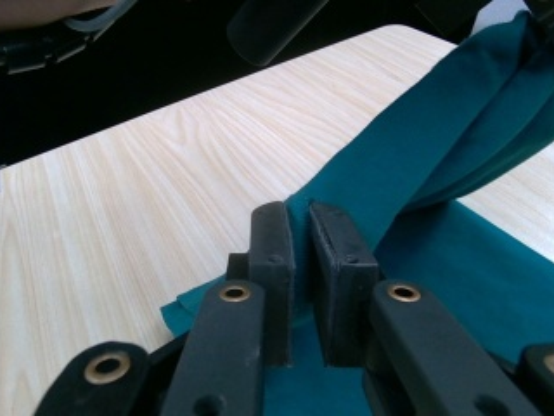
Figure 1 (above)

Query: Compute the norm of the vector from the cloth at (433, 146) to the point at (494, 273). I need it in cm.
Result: The distance separating the cloth at (433, 146) and the point at (494, 273) is roughly 14.2 cm.
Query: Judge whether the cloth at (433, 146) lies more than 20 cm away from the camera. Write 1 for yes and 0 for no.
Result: 0
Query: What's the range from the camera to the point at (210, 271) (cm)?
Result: The z-distance from the camera to the point at (210, 271) is 26.7 cm.
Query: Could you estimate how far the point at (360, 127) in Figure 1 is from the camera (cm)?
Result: Looking through the camera, the point at (360, 127) in Figure 1 is about 37.2 cm away.
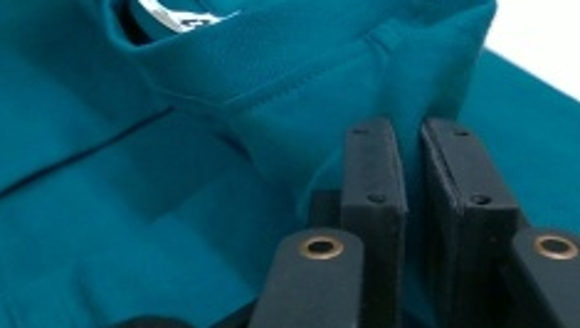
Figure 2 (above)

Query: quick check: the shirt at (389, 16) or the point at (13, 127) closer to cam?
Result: Comparing the shirt at (389, 16) with the point at (13, 127), the nearer to the camera is the shirt at (389, 16).
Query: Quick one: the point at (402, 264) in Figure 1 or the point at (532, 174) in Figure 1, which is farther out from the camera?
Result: Of the point at (532, 174) in Figure 1 and the point at (402, 264) in Figure 1, the one farther from the camera is the point at (532, 174) in Figure 1.
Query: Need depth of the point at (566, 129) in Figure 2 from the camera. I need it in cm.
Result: Relative to the camera, the point at (566, 129) in Figure 2 sits at a depth of 20.7 cm.
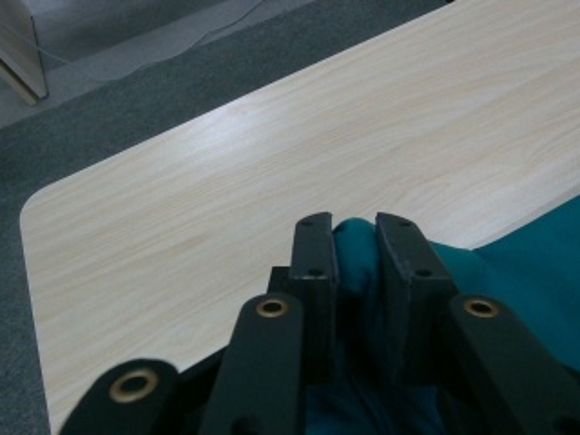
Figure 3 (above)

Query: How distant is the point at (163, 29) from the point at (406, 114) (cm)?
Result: The 3D distance between the point at (406, 114) and the point at (163, 29) comes to 152.7 cm.
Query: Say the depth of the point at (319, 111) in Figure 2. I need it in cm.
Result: Relative to the camera, the point at (319, 111) in Figure 2 sits at a depth of 11.3 cm.
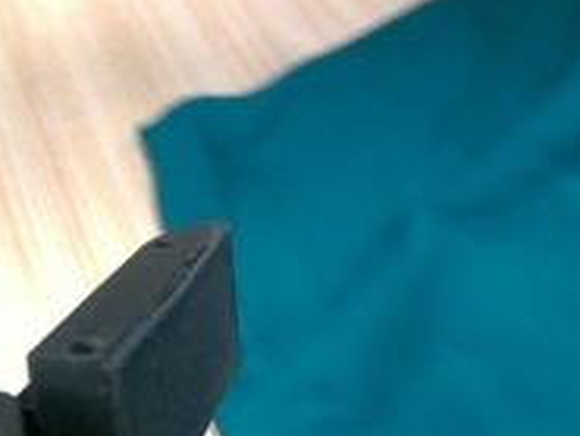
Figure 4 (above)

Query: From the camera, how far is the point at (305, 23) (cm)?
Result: Relative to the camera, the point at (305, 23) sits at a depth of 24.7 cm.
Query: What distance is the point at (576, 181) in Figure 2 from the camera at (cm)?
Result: The point at (576, 181) in Figure 2 lies at roughly 19.0 cm from the camera.
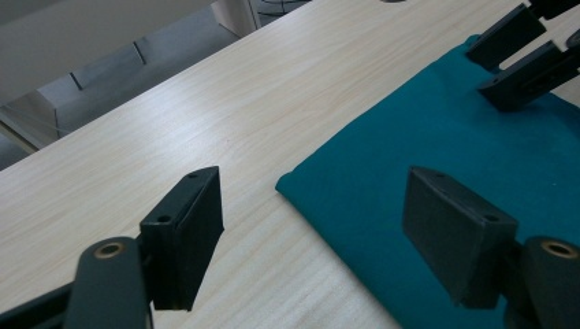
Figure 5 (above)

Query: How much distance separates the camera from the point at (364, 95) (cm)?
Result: From where the picture was taken, the point at (364, 95) is about 25.9 cm away.
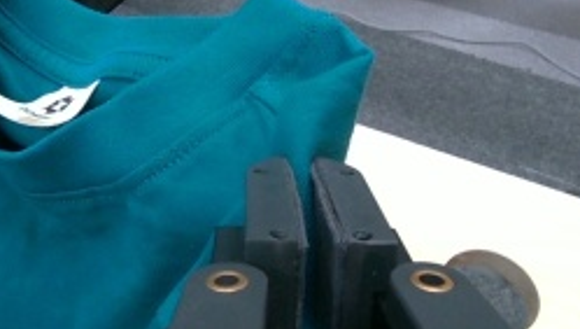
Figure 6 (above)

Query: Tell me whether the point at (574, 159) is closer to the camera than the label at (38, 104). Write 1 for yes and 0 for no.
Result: 0
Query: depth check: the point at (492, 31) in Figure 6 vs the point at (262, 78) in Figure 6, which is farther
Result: Ranking the point at (492, 31) in Figure 6 and the point at (262, 78) in Figure 6 by depth, the farther comes out as the point at (492, 31) in Figure 6.
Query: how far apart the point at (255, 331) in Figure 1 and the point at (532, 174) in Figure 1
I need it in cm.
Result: The real-world distance between the point at (255, 331) in Figure 1 and the point at (532, 174) in Figure 1 is approximately 32.9 cm.
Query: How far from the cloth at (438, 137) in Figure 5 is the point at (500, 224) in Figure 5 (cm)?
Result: The Euclidean distance from the point at (500, 224) in Figure 5 to the cloth at (438, 137) in Figure 5 measures 13.9 cm.
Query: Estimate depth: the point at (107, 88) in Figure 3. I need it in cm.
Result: From the look of it, the point at (107, 88) in Figure 3 is 145.6 cm from the camera.
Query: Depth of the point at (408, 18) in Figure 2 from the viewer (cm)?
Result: Measured from the camera, the point at (408, 18) in Figure 2 is 11.3 cm away.
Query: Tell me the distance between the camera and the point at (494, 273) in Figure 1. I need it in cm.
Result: The camera is separated from the point at (494, 273) in Figure 1 by 24.5 cm.
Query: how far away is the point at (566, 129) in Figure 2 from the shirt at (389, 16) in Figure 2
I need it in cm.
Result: The 3D distance between the shirt at (389, 16) in Figure 2 and the point at (566, 129) in Figure 2 comes to 13.2 cm.
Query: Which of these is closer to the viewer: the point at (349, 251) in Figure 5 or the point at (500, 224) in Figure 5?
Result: Comparing how far the point at (349, 251) in Figure 5 and the point at (500, 224) in Figure 5 are from the camera, the nearer is the point at (500, 224) in Figure 5.
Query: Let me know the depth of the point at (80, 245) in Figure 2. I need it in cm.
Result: The depth of the point at (80, 245) in Figure 2 is 17.4 cm.
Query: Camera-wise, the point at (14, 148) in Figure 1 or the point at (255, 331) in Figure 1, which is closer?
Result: Of the point at (255, 331) in Figure 1 and the point at (14, 148) in Figure 1, the one nearer the lens is the point at (255, 331) in Figure 1.
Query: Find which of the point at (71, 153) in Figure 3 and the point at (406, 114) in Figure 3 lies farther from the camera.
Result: In terms of distance to the camera, between the point at (71, 153) in Figure 3 and the point at (406, 114) in Figure 3 the larger belongs to the point at (71, 153) in Figure 3.
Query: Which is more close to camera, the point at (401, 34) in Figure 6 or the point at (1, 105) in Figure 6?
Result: In the comparison between the point at (401, 34) in Figure 6 and the point at (1, 105) in Figure 6, the closer to the camera is the point at (1, 105) in Figure 6.
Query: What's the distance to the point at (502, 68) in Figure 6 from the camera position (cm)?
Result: The camera sees the point at (502, 68) in Figure 6 at a depth of 145.9 cm.
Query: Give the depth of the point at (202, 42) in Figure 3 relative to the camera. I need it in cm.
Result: Relative to the camera, the point at (202, 42) in Figure 3 sits at a depth of 149.0 cm.
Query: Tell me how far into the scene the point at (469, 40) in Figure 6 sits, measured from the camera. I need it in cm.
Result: The depth of the point at (469, 40) in Figure 6 is 154.2 cm.
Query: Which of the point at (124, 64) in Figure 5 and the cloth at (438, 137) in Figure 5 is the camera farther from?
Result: Ranking the point at (124, 64) in Figure 5 and the cloth at (438, 137) in Figure 5 by depth, the farther comes out as the point at (124, 64) in Figure 5.
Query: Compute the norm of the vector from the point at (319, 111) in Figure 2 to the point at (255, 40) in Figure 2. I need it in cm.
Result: The distance from the point at (319, 111) in Figure 2 to the point at (255, 40) in Figure 2 is 2.1 cm.
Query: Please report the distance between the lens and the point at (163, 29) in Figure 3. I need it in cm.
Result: Seen from the camera, the point at (163, 29) in Figure 3 lies at a depth of 156.8 cm.
